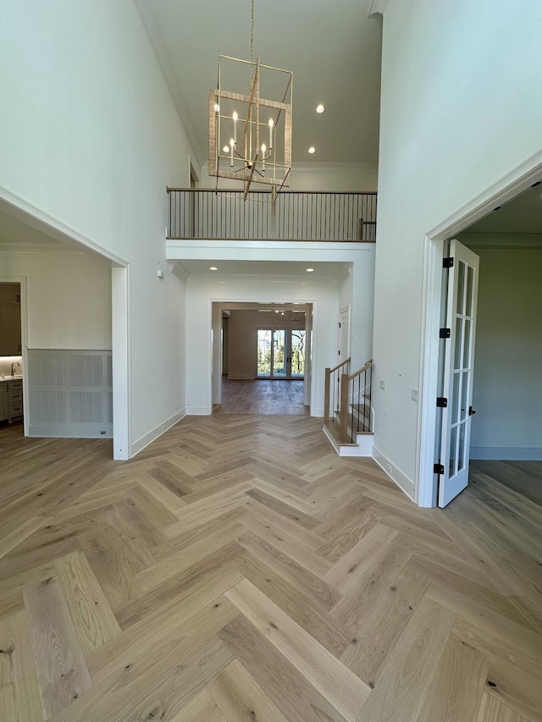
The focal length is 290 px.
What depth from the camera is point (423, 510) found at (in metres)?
2.82

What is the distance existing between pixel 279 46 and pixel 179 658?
24.0 feet

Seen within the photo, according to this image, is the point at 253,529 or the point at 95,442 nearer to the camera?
the point at 253,529

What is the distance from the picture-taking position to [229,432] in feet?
17.1

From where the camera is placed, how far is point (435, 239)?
2752 mm

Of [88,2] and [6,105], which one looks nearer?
[6,105]

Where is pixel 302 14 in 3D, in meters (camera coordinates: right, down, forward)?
(0.46, -5.00, 4.25)

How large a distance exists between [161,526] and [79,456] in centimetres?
229

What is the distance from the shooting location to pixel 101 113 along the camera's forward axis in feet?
10.5

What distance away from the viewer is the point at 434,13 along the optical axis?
107 inches

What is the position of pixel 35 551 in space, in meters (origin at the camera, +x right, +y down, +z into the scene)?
(-1.75, 1.41, 2.18)

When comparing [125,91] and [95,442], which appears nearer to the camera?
[125,91]

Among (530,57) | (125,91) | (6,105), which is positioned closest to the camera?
(530,57)

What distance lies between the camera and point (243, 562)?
2.06 m

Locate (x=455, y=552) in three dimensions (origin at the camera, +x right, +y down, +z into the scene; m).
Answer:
(1.40, 1.45, 2.23)

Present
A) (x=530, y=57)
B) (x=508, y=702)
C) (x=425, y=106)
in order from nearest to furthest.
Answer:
(x=508, y=702) < (x=530, y=57) < (x=425, y=106)

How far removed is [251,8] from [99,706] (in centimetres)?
710

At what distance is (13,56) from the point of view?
2.08 m

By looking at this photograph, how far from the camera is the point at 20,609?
1.69m

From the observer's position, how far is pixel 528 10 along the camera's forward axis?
66.6 inches

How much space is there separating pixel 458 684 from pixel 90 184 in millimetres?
4575

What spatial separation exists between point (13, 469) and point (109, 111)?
4355mm

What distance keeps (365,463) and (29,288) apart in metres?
5.82
